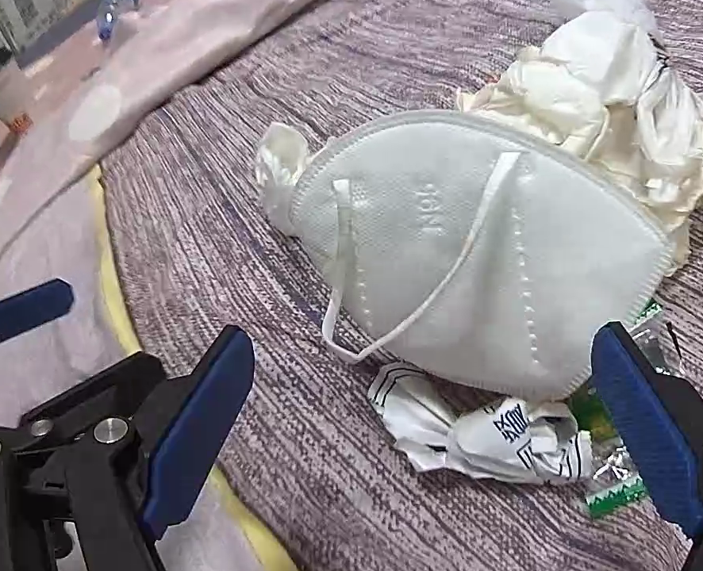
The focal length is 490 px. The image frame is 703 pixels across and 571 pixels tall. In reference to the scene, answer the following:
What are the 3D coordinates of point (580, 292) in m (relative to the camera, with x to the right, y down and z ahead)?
(0.070, 0.004, 0.139)

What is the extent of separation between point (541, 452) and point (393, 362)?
0.232ft

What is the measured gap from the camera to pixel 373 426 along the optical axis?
186 millimetres

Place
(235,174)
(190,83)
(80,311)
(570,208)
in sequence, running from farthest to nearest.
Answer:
(190,83)
(235,174)
(80,311)
(570,208)

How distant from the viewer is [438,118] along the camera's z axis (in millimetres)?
141

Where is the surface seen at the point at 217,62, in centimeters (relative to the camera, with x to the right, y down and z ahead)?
(-14.8, -22.6, 46.2)

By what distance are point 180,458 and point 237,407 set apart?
2.8 cm

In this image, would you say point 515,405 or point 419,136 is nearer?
point 419,136

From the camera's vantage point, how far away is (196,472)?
0.087 metres

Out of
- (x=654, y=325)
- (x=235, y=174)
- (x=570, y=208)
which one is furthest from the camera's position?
(x=235, y=174)

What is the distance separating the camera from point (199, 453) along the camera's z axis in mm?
90

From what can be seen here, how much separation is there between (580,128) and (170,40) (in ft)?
1.471

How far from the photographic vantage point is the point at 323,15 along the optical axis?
46.9 centimetres

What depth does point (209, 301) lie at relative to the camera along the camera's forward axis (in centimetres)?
24.2

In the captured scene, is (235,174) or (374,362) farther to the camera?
(235,174)

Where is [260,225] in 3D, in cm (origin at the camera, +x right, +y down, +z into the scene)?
(-5.0, -3.1, 26.2)

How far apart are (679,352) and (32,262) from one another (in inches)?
18.32

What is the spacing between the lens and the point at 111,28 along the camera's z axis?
2.226 ft

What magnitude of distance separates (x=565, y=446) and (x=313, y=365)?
10.4cm

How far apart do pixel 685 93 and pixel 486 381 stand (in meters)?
0.155

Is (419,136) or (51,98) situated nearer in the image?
(419,136)

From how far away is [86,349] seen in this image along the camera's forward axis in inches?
10.13

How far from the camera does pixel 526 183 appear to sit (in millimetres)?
136
